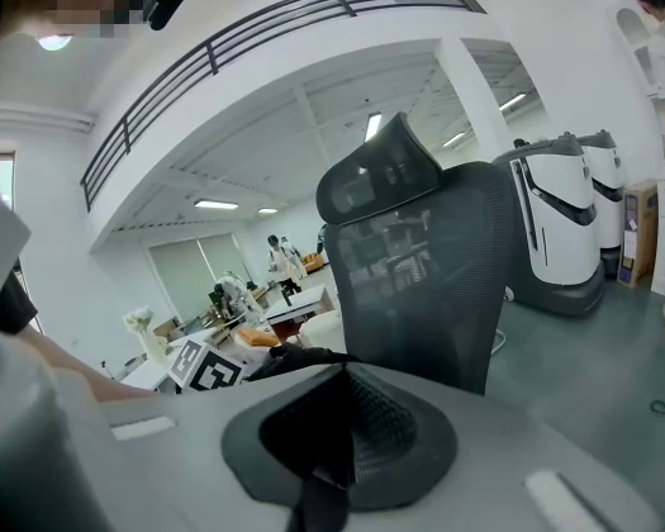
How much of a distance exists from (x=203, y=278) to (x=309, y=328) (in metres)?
4.424

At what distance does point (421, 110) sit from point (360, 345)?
4145 millimetres

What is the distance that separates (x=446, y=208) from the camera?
280 mm

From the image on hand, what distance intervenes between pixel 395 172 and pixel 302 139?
10.473 ft

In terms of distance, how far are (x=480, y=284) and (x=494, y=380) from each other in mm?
959

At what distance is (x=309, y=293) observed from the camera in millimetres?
1900

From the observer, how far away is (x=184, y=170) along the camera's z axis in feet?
7.158

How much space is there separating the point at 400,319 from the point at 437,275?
0.146 m

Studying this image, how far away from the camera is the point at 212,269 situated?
4809 millimetres

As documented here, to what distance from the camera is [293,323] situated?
190.1cm

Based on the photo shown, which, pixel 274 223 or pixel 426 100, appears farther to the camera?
pixel 274 223

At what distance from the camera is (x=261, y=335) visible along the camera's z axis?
7.140ft

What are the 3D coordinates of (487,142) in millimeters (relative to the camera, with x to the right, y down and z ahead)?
(1356, -1129, 1244)

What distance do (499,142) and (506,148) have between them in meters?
0.079

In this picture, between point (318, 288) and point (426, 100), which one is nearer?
point (318, 288)

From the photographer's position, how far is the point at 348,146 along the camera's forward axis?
3700mm

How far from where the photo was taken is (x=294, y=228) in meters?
5.786

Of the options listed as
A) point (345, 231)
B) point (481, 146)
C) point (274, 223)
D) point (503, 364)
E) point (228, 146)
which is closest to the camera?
point (345, 231)

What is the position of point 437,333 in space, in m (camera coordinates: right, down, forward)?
(0.204, 0.132, 0.330)

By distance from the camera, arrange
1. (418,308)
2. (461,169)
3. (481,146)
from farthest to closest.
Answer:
(481,146), (418,308), (461,169)

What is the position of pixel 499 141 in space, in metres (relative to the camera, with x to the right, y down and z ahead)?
(1.390, -1.083, 1.124)

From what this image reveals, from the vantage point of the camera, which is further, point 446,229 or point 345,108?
point 345,108

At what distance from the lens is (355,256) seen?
1.668 feet
